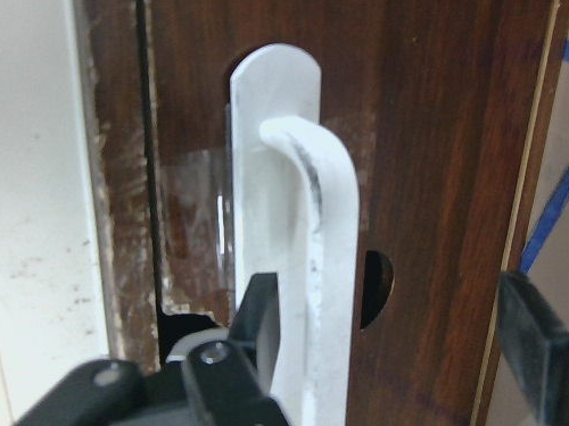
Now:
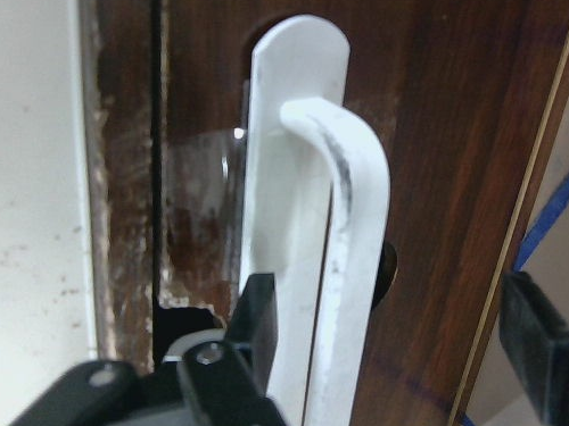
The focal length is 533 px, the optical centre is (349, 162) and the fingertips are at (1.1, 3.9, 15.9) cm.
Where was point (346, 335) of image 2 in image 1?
[331, 331]
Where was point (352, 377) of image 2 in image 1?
[342, 374]
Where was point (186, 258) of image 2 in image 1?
[184, 267]
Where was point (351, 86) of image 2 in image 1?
[326, 106]
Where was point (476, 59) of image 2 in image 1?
[450, 76]
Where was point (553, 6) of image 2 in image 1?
[524, 24]
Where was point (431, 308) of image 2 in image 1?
[434, 320]
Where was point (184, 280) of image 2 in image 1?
[184, 287]
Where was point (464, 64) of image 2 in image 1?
[439, 81]
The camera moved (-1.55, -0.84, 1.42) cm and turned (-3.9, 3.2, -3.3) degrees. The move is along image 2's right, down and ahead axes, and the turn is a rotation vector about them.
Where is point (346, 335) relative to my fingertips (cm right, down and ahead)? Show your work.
Match in image 1: (331, 331)
Lens distortion: small
Corrected for the turn = (331, 331) rotated by (3.9, -3.2, 3.3) degrees = (293, 290)
Parallax in x = 293 - 346 = -53 px
Pixels from centre = 293 - 349 = -56 px
Depth = (focal length * move right - pixels from centre * move ahead) / parallax = (533 * (-1.55) - (-56) * 1.42) / (-53) = (-826.15 - (-79.52)) / (-53) = -746.63 / (-53) = 14.1 cm
Right of the camera = (x - centre x) * depth / focal length = (346 - 349) * 14.1 / 533 = -0.1 cm
Down from the camera = (y - centre y) * depth / focal length = (335 - 162) * 14.1 / 533 = 4.6 cm
From the fingertips = (right, down, depth) - fingertips = (-0.1, 4.6, 14.1) - (1.1, 3.9, 15.9) = (-1.2, 0.7, -1.8) cm
Would the fingertips close on that exact spot? yes
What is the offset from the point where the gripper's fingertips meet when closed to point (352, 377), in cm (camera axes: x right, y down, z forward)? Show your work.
Match in image 1: (342, 374)
Lens distortion: small
Corrected for the turn = (342, 374) rotated by (3.9, -3.2, 3.3) degrees = (302, 332)
Parallax in x = 302 - 352 = -50 px
Pixels from centre = 302 - 349 = -47 px
Depth = (focal length * move right - pixels from centre * move ahead) / parallax = (533 * (-1.55) - (-47) * 1.42) / (-50) = (-826.15 - (-66.74)) / (-50) = -759.41 / (-50) = 15.2 cm
Right of the camera = (x - centre x) * depth / focal length = (352 - 349) * 15.2 / 533 = 0.1 cm
Down from the camera = (y - centre y) * depth / focal length = (377 - 162) * 15.2 / 533 = 6.1 cm
From the fingertips = (right, down, depth) - fingertips = (0.1, 6.1, 15.2) - (1.1, 3.9, 15.9) = (-1.0, 2.2, -0.7) cm
Would the fingertips close on that exact spot? no
